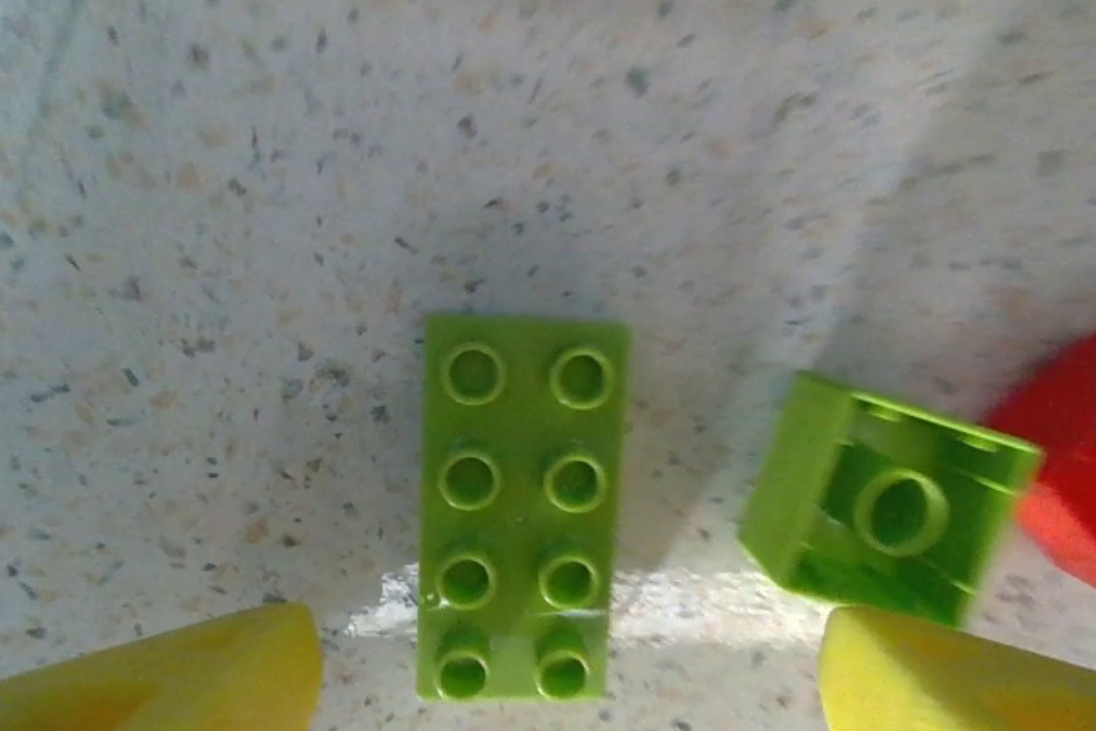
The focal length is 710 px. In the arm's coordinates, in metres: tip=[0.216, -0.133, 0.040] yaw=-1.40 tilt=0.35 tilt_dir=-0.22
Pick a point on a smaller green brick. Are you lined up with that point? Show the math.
Smaller green brick: at (883, 511)
Spot straight below the gripper: (553, 587)
Offset right in the image ~ 0.051 m
Offset up in the image ~ 0.012 m
Image right, in the arm's axes = (cos(yaw), sin(yaw)) = (cos(-1.40), sin(-1.40)) = (0.170, -0.985)
Image up, in the arm's axes = (-sin(yaw), cos(yaw)) = (0.985, 0.170)
Move = offset right * image right + offset up * image up = 0.051 * (0.170, -0.985) + 0.012 * (0.985, 0.170) = (0.020, -0.048) m
Target = tip + move = (0.216, -0.133) + (0.020, -0.048) = (0.236, -0.181) m
Length of the move = sqrt(0.020**2 + (-0.048)**2) = 0.052 m
Lined up (within 0.02 m)? 0.052 >= 0.02, so no
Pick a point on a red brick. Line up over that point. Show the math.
Red brick: at (1089, 465)
Spot straight below the gripper: (553, 587)
Offset right in the image ~ 0.081 m
Offset up in the image ~ 0.020 m
Image right, in the arm's axes = (cos(yaw), sin(yaw)) = (cos(-1.40), sin(-1.40)) = (0.170, -0.985)
Image up, in the arm's axes = (-sin(yaw), cos(yaw)) = (0.985, 0.170)
Move = offset right * image right + offset up * image up = 0.081 * (0.170, -0.985) + 0.020 * (0.985, 0.170) = (0.033, -0.076) m
Target = tip + move = (0.216, -0.133) + (0.033, -0.076) = (0.249, -0.209) m
Length of the move = sqrt(0.033**2 + (-0.076)**2) = 0.083 m
Lined up already (within 0.02 m)? 0.083 >= 0.02, so no
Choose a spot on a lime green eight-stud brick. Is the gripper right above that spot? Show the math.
Lime green eight-stud brick: at (522, 529)
Spot straight below the gripper: (553, 587)
Offset right in the image ~ -0.005 m
Offset up in the image ~ 0.008 m
Image right, in the arm's axes = (cos(yaw), sin(yaw)) = (cos(-1.40), sin(-1.40)) = (0.170, -0.985)
Image up, in the arm's axes = (-sin(yaw), cos(yaw)) = (0.985, 0.170)
Move = offset right * image right + offset up * image up = -0.005 * (0.170, -0.985) + 0.008 * (0.985, 0.170) = (0.007, 0.006) m
Target = tip + move = (0.216, -0.133) + (0.007, 0.006) = (0.223, -0.127) m
Length of the move = sqrt(0.007**2 + 0.006**2) = 0.009 m
Lined up (within 0.02 m)? 0.009 < 0.02, so yes
